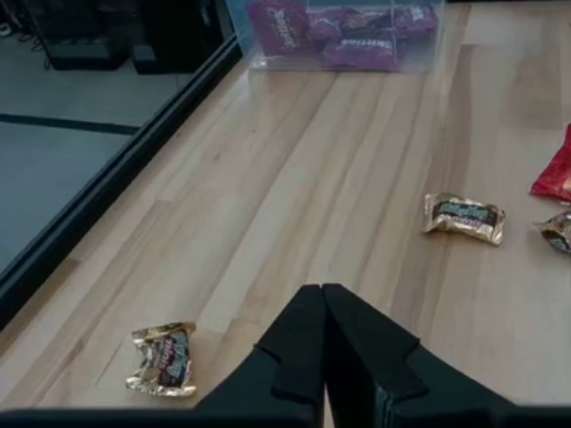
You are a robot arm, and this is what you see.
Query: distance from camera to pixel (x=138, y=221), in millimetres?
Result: 382 millimeters
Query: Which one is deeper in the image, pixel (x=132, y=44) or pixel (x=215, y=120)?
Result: pixel (x=132, y=44)
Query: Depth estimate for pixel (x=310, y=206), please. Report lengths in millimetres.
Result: 364 millimeters
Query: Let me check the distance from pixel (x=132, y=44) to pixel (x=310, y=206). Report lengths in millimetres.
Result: 2653 millimeters
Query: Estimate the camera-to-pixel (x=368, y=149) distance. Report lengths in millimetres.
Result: 405 millimeters
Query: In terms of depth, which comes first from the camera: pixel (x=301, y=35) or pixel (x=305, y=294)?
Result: pixel (x=305, y=294)
